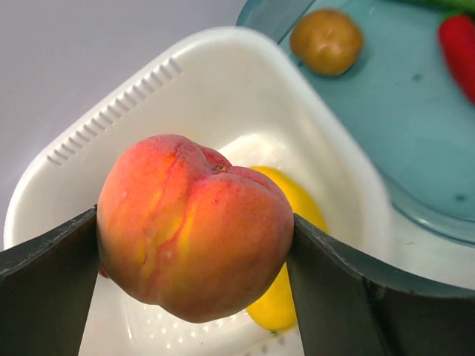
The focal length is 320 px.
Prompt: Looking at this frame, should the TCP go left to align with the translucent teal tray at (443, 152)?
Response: no

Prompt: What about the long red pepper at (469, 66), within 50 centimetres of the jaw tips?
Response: yes

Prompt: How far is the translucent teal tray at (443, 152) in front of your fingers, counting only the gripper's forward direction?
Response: 13.5 centimetres

